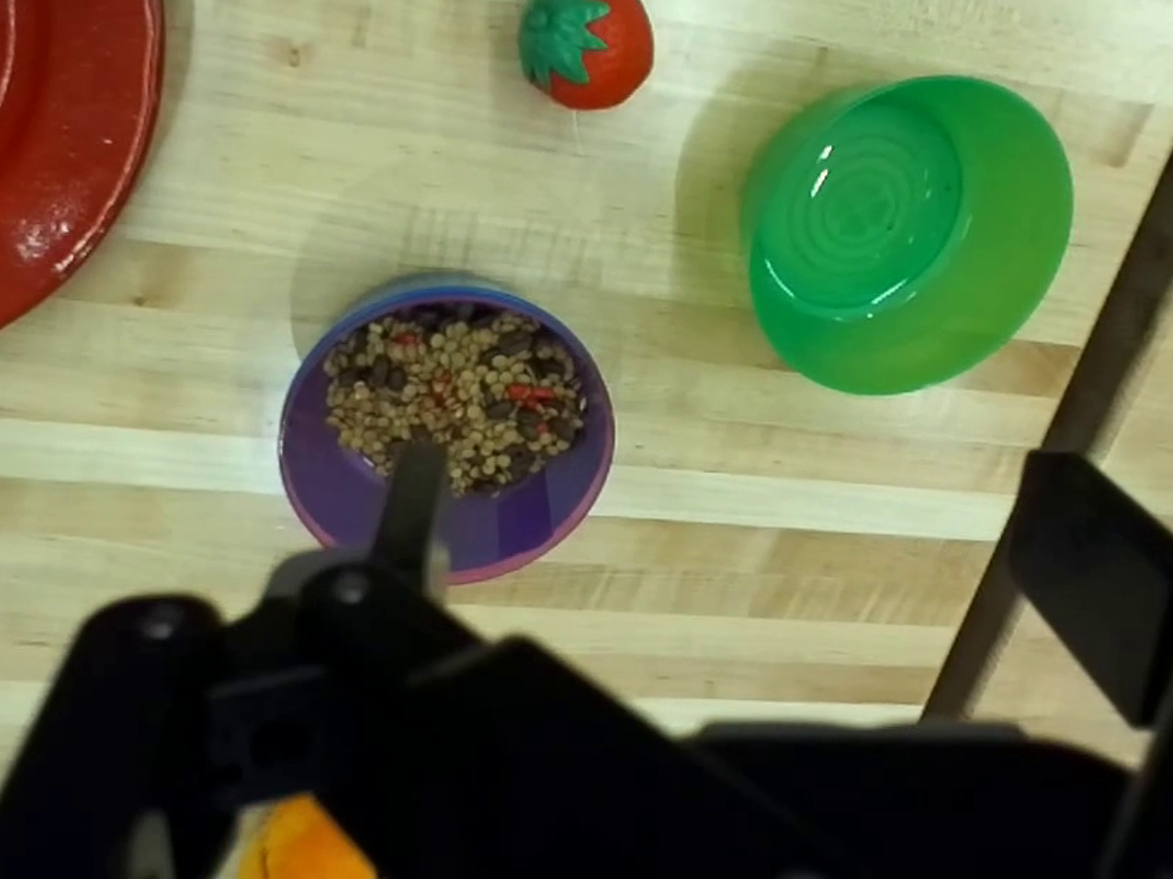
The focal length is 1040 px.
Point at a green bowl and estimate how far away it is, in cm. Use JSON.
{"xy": [905, 213], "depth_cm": 40.3}
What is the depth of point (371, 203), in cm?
37.3
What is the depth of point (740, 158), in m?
0.386
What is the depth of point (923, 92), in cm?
36.1
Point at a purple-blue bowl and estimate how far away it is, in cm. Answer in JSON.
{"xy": [504, 528], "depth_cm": 40.0}
